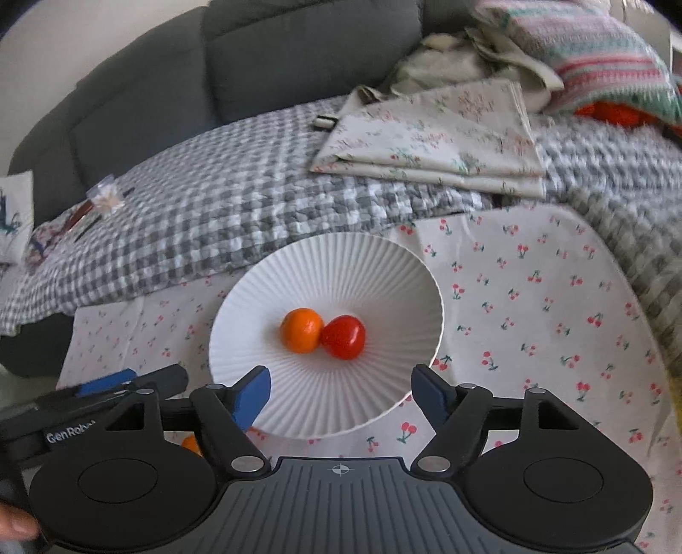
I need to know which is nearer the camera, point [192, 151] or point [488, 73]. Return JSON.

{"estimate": "point [488, 73]"}

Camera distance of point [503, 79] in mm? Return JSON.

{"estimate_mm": 360}

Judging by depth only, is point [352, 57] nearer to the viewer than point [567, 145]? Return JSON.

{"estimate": false}

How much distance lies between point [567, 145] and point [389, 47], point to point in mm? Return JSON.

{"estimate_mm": 489}

